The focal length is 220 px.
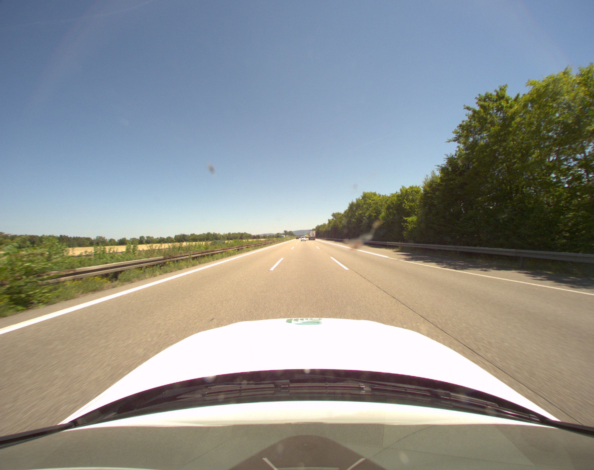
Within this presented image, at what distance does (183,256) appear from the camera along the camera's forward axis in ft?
41.0

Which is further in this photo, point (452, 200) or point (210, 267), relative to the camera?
point (452, 200)

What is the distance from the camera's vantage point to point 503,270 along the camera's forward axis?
8965 mm

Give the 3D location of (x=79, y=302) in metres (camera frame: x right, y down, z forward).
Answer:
(-5.38, 1.65, 5.40)

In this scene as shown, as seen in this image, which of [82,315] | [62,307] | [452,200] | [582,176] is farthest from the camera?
[452,200]

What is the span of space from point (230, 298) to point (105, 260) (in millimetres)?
5858

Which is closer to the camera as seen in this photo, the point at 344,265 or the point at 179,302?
the point at 179,302

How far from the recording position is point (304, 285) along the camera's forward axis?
6820 millimetres

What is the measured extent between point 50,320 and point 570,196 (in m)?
20.2

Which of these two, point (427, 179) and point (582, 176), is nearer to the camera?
point (582, 176)

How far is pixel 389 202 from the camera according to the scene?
95.9ft

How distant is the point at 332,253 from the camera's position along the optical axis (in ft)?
62.2

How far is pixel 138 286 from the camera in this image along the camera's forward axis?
23.9 feet

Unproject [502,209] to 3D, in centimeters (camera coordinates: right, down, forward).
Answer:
(1130, -131, 1246)

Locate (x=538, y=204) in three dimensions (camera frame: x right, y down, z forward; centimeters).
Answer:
(1193, -146, 1116)

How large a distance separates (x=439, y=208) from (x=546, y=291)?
14055mm

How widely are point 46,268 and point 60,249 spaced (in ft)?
8.10

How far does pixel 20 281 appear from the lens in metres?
5.17

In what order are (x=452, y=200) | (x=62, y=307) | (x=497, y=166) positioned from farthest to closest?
(x=452, y=200) → (x=497, y=166) → (x=62, y=307)

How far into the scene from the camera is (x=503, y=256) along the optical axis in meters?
12.4

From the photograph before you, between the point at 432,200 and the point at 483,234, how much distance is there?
19.6 feet

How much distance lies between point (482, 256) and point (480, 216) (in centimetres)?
248

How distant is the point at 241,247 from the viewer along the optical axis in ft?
77.9
